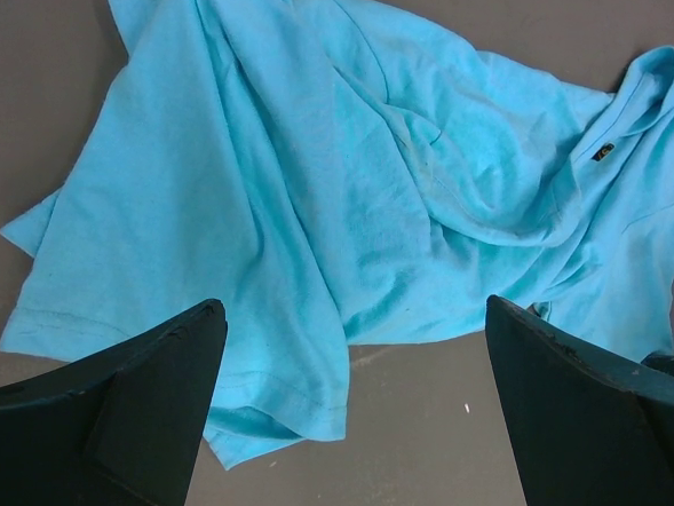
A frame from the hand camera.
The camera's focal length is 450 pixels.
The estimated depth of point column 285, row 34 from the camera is 196 mm.
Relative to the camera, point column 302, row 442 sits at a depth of 270 mm.
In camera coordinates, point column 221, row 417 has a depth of 235 mm.
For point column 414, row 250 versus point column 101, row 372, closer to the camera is point column 101, row 372.
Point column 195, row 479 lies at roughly 246 mm from the camera.
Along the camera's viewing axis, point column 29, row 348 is 203 mm out.
